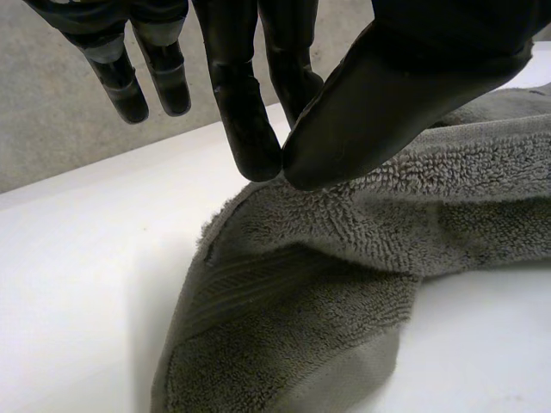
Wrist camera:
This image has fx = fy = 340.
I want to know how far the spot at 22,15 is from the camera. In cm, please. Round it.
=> It's 52 cm away.
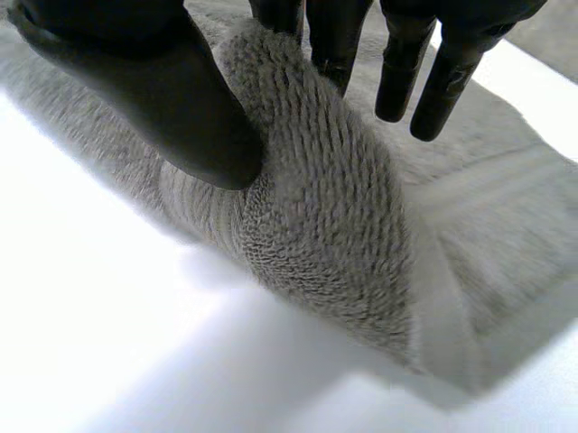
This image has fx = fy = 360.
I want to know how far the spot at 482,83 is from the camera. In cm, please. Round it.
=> It's 44 cm away.
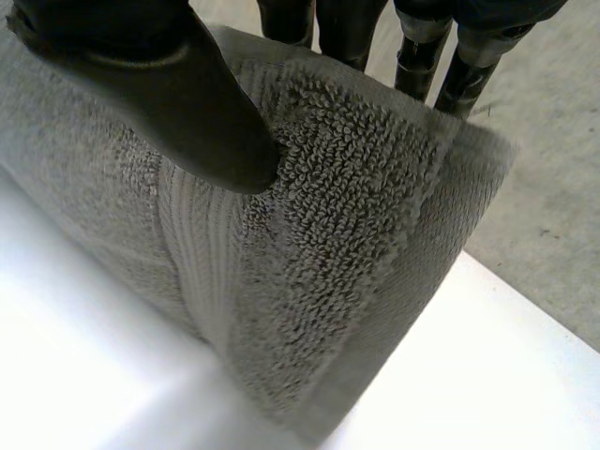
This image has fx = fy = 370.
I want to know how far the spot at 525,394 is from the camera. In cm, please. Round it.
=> It's 46 cm away.
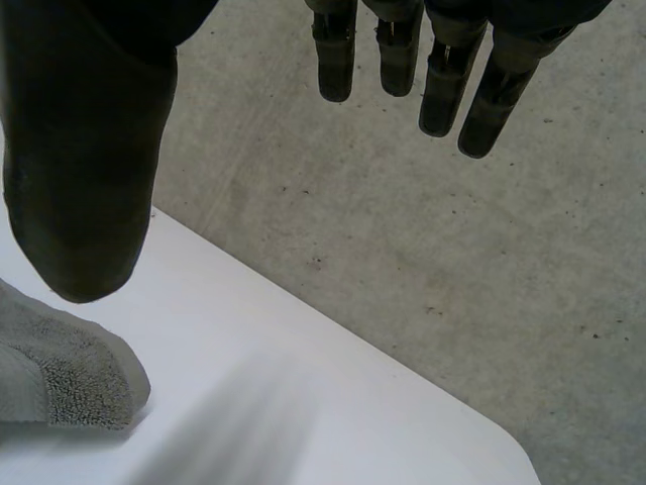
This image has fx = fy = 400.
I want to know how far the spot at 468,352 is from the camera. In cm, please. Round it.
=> It's 66 cm away.
